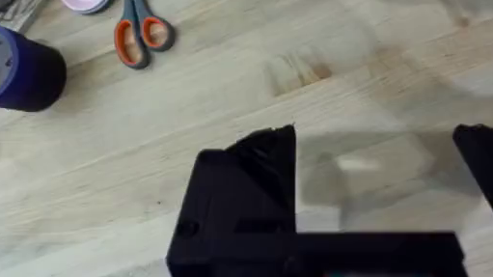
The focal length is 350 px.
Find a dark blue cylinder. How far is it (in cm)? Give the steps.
Pixel: (26, 91)
Endpoints: (27, 40), (27, 111)
Span in the image = 111 − 40 = 71 px
Actual span ≈ 9.0 cm
Depth = focal length × actual span ÷ span in the image = 350 × 9.0 ÷ 71 = 44.4 cm
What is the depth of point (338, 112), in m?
0.407
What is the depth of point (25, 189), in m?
0.461
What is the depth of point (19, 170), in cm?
46.7
